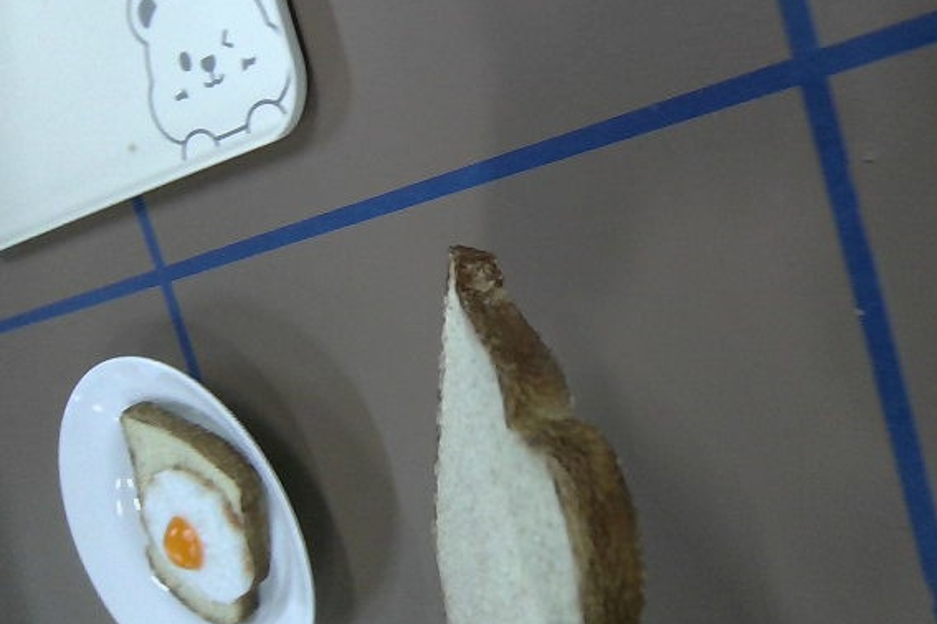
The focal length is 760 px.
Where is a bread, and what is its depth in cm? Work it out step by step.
Pixel: (171, 446)
Opposite edges: (185, 420), (225, 622)
Size in the image = √((225 − 185)² + (622 − 420)²) = 206 px
Actual size ≈ 12.9 cm
Depth = focal length × actual size / size in the image = 760 × 12.9 / 206 = 47.6 cm
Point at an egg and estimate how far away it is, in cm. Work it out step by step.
Pixel: (192, 527)
Opposite edges: (159, 473), (237, 598)
Size in the image = √((237 − 159)² + (598 − 473)²) = 147 px
Actual size ≈ 8.6 cm
Depth = focal length × actual size / size in the image = 760 × 8.6 / 147 = 44.5 cm
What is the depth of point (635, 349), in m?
0.336
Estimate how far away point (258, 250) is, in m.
0.440
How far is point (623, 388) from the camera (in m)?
0.344
